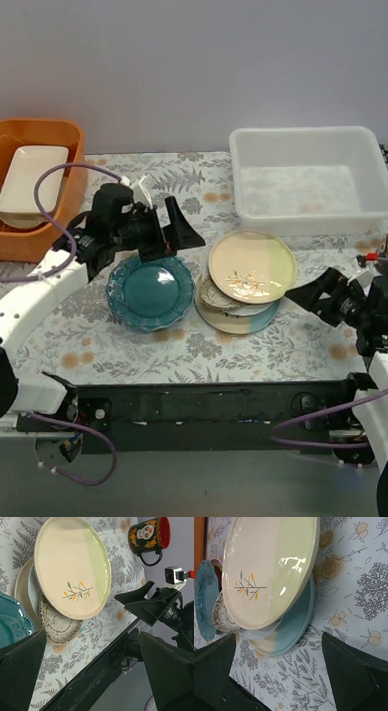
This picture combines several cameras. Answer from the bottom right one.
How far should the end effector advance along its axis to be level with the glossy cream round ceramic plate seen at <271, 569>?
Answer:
9.1 centimeters forward.
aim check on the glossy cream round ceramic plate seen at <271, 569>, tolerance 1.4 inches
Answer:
yes
